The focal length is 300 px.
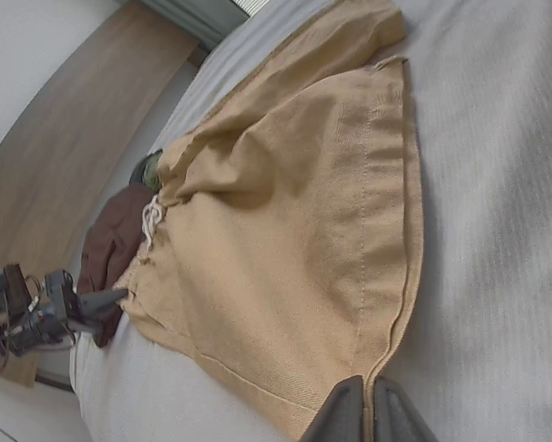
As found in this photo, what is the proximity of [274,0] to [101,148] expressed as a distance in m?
0.81

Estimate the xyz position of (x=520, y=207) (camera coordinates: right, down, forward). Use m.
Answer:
(0.092, -0.006, 0.091)

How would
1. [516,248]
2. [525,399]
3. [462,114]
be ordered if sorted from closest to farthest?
1. [525,399]
2. [516,248]
3. [462,114]

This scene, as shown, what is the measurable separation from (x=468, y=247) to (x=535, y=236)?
0.090ft

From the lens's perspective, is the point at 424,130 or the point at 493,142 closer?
the point at 493,142

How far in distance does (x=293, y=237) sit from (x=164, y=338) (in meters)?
0.20

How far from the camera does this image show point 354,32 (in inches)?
8.57

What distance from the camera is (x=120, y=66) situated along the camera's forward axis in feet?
3.73

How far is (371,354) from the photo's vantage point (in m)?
0.10

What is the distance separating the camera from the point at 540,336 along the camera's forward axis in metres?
0.07

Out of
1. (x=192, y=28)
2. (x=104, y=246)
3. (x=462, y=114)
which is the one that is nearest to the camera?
(x=462, y=114)

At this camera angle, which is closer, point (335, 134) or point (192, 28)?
point (335, 134)

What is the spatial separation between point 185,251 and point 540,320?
0.836 feet

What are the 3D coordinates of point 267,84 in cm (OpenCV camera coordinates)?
(-1.2, -11.9, 25.9)

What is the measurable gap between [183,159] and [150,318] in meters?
0.18

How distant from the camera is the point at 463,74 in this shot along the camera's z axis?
0.14 metres

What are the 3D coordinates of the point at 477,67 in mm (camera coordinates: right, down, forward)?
(109, -90, 134)

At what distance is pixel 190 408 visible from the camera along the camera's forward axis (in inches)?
8.79

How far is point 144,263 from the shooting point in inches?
17.39

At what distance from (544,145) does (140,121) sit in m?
1.30

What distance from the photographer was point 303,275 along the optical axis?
167 millimetres

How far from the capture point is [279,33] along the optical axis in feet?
1.76

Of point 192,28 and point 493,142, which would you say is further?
point 192,28
